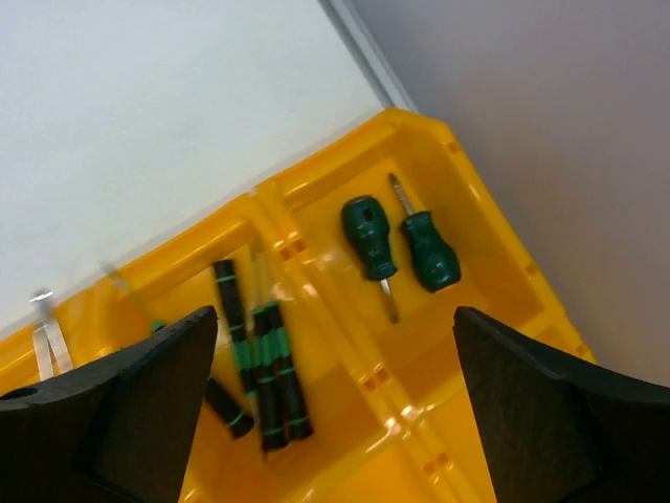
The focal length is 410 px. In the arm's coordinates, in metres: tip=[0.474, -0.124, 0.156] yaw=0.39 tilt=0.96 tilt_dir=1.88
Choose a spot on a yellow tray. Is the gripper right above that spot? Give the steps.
Yellow tray: at (396, 439)
Going straight down, the gripper lands at: (318, 312)
Error right in the picture ≈ 0.044 m
Error up in the picture ≈ -0.073 m
Picture right, in the arm's axes = (cos(yaw), sin(yaw)) = (cos(0.39), sin(0.39)) = (0.925, 0.380)
Picture up, in the arm's axes = (-sin(yaw), cos(yaw)) = (-0.380, 0.925)
Move = error right · picture right + error up · picture up = 0.044 · (0.925, 0.380) + (-0.073) · (-0.380, 0.925) = (0.068, -0.051) m
Target = tip + move = (0.474, -0.124) + (0.068, -0.051) = (0.542, -0.175) m
Distance to move = √(0.068² + (-0.051)²) = 0.085 m
Lined up (within 0.02 m)? 0.085 ≥ 0.02, so no
